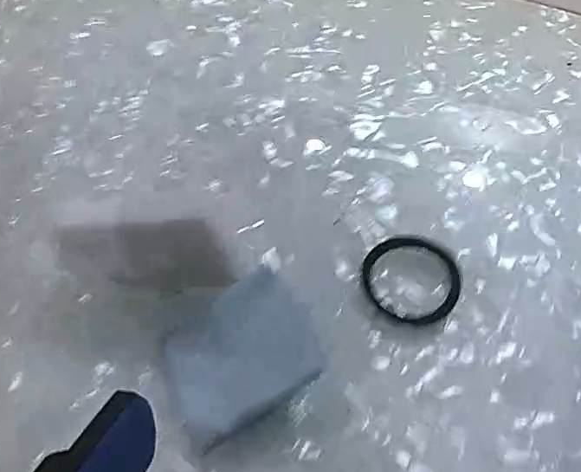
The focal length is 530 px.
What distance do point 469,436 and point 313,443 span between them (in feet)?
0.23

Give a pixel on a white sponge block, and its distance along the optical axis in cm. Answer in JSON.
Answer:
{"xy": [145, 249], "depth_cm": 28.6}

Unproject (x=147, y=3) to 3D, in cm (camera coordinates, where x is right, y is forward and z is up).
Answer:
(-12.6, 40.6, 19.2)

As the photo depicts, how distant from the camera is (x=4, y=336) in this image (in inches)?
10.87

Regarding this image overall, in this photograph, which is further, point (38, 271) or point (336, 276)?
point (38, 271)

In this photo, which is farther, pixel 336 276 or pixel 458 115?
pixel 458 115

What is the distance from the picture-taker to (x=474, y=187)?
272 mm

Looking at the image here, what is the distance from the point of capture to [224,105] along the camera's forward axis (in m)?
0.33

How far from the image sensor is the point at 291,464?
0.721 ft

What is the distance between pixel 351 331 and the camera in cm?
24.5

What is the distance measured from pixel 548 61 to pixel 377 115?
127 millimetres

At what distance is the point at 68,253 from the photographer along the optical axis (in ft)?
0.97

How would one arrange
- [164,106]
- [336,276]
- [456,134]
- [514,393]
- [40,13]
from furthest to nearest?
[40,13], [164,106], [456,134], [336,276], [514,393]

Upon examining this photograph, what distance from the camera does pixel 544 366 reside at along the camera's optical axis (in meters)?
0.22

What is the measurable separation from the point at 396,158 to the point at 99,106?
211 mm

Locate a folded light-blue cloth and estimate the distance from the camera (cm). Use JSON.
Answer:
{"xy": [243, 358], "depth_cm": 22.6}

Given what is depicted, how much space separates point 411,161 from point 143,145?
6.54 inches

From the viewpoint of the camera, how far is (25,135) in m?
0.35

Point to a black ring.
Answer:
(409, 281)

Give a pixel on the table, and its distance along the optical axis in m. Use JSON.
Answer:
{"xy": [548, 102], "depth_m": 0.292}

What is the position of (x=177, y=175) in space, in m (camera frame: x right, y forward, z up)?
(-0.068, 0.308, 0.035)
